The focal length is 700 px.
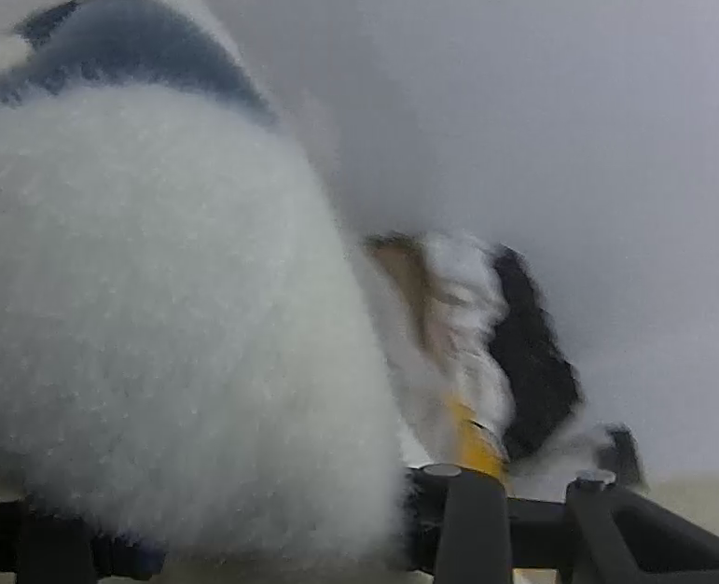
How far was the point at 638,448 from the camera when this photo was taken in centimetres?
138.6

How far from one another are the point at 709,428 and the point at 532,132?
2.323 feet

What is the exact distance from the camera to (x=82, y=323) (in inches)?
3.42

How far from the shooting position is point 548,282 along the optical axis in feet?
4.871

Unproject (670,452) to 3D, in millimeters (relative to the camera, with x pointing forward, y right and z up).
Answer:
(1318, 648, -327)

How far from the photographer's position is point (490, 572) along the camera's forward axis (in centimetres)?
8.0

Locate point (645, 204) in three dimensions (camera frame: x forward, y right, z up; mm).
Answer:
(1353, 593, 174)

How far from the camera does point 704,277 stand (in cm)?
142.4

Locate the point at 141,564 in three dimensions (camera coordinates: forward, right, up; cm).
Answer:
(9.1, -3.0, -3.9)

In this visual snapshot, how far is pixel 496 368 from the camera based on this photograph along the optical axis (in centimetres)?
131.6

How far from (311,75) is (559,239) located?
605mm

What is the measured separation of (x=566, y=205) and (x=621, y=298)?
26.9 cm

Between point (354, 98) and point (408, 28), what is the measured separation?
173 millimetres

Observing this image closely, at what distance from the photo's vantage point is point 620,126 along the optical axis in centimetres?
127.1

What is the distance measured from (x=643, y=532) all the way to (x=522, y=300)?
1338 mm

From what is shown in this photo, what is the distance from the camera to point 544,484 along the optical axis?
135.8 cm

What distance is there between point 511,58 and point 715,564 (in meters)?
1.259

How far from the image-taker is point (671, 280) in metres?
1.441
